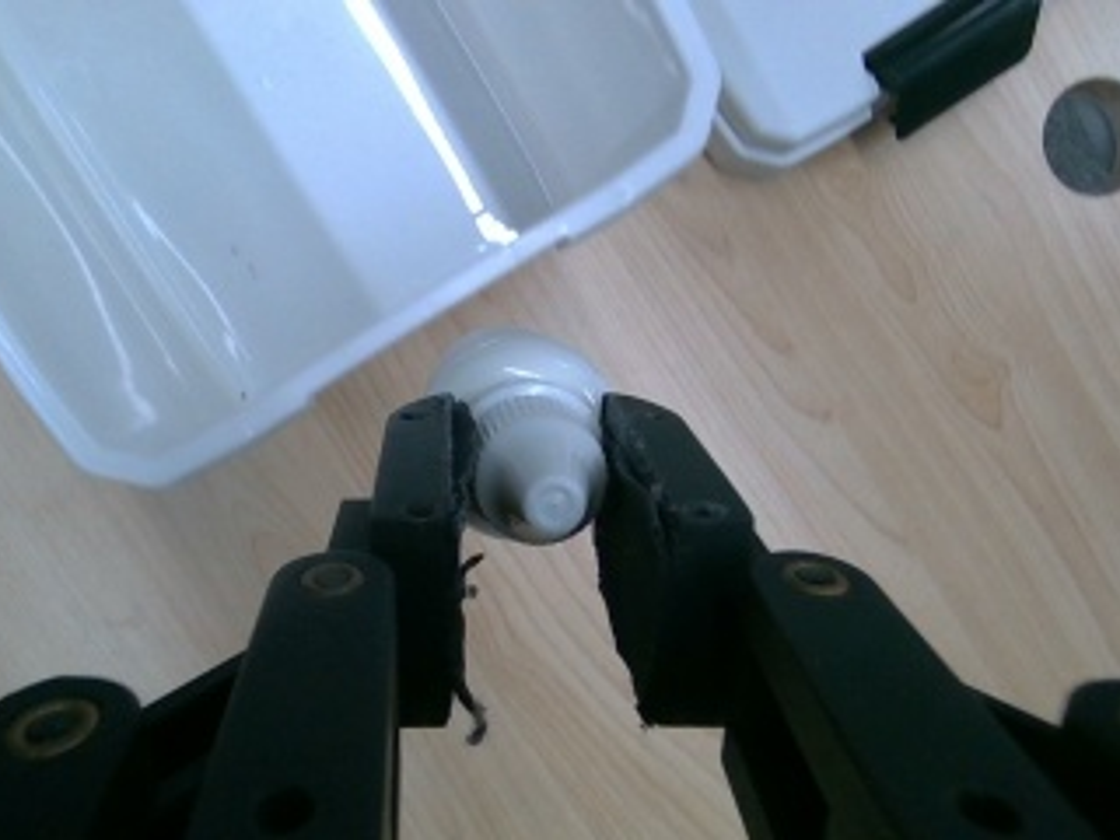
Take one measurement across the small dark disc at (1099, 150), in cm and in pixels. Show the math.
Actual size ≈ 4.8 cm
Edges: (1099, 78), (1099, 194)
Size in the image = 194 − 78 = 116 px
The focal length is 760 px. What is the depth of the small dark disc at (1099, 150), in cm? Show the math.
Distance = focal length × actual size / size in the image = 760 × 4.8 / 116 = 31.4 cm
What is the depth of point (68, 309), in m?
0.290
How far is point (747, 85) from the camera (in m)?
0.277
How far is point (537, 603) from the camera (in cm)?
31.1
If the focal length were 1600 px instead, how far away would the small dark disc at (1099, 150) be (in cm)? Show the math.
Distance = focal length × actual size / size in the image = 1600 × 4.8 / 116 = 66.2 cm
